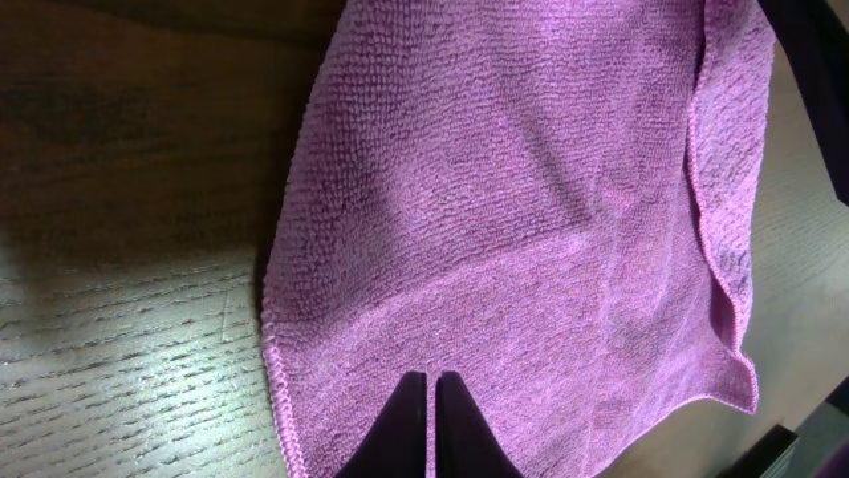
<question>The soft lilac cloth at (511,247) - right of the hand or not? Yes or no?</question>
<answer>Yes</answer>
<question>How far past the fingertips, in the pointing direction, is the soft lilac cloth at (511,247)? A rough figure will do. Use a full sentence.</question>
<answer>Along where the gripper points, the separation between its tips and the soft lilac cloth at (511,247) is 0.06 meters.</answer>
